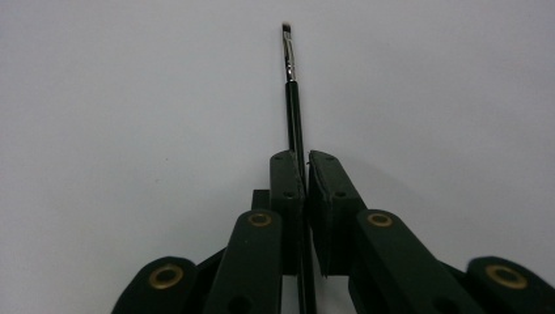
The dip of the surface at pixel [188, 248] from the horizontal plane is 0°.
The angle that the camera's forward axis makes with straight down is 21°.
